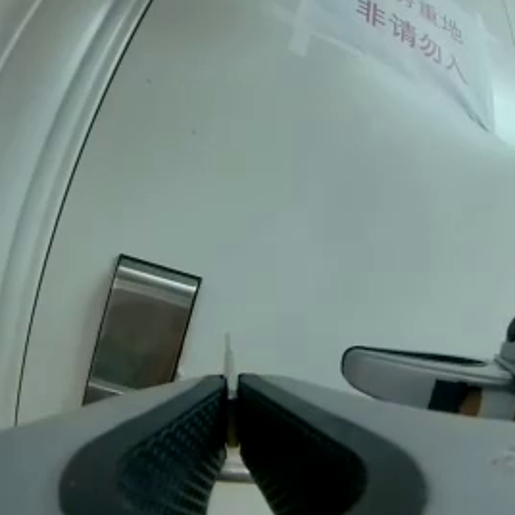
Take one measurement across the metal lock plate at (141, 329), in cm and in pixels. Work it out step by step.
Real size ~ 6.9 cm
Edge pixels: (98, 327), (182, 349)
Apparent size = sqrt((182 - 98)**2 + (349 - 327)**2) = 87 px
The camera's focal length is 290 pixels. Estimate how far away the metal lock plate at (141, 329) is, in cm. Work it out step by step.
Depth = focal length * real size / apparent size = 290 * 6.9 / 87 = 23.0 cm
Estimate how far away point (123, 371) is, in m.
0.22
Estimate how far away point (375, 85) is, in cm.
27.4
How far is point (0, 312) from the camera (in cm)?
20.7
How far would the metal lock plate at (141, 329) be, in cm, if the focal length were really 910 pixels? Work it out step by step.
Depth = focal length * real size / apparent size = 910 * 6.9 / 87 = 72.2 cm
